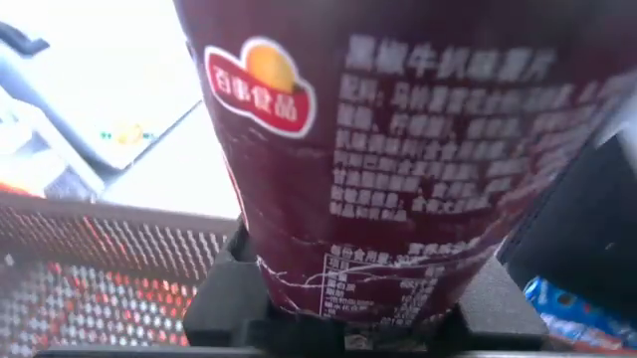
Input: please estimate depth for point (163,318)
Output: about 0.298 metres
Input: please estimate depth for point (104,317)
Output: about 0.304 metres
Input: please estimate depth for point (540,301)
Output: about 0.455 metres
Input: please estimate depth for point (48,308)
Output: about 0.313 metres
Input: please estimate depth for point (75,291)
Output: about 0.323 metres
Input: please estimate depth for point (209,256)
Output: about 0.285 metres
